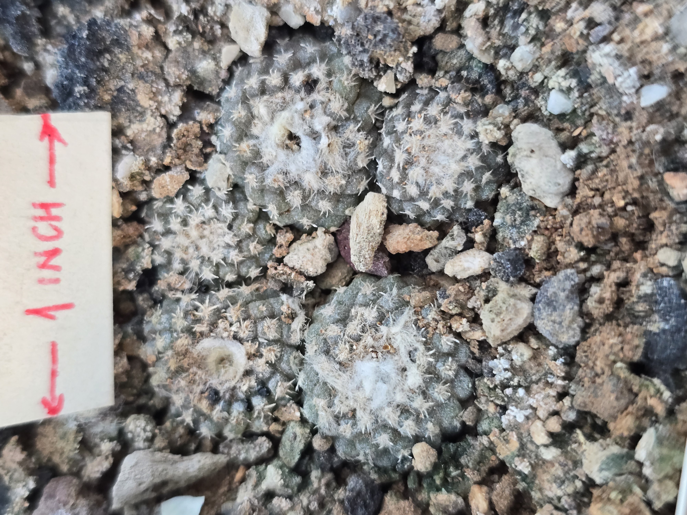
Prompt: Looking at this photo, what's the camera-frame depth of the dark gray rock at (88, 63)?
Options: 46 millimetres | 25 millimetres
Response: 46 millimetres

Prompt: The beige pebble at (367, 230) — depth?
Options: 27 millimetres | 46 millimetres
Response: 46 millimetres

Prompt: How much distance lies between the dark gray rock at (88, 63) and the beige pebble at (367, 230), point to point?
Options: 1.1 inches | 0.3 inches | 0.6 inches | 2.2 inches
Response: 1.1 inches

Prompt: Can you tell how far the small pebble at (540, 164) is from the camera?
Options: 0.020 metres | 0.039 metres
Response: 0.039 metres

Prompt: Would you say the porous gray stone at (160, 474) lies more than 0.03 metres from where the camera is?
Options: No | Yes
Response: Yes

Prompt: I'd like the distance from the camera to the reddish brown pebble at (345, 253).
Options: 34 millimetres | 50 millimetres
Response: 50 millimetres

